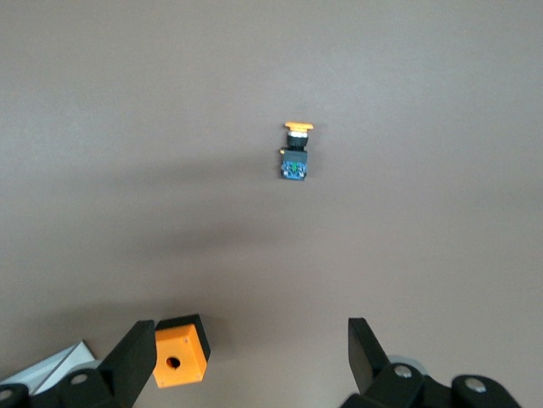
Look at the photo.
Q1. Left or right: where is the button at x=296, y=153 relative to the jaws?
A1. right

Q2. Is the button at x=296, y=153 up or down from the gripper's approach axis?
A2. up

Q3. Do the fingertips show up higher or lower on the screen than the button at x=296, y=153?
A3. lower

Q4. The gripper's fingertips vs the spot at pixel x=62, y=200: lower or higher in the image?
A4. lower

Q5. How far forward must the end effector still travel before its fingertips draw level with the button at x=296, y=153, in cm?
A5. 30.0

